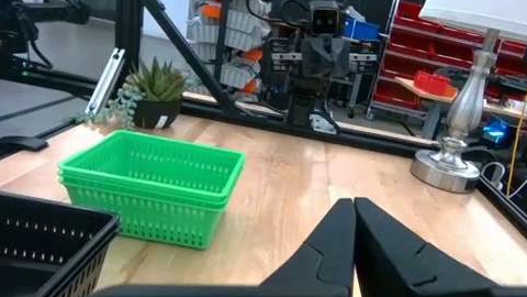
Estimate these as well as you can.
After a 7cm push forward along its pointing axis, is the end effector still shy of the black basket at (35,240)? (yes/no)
Yes
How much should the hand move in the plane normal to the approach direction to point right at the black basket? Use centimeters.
You'd go 22.7cm left and 10.4cm down.
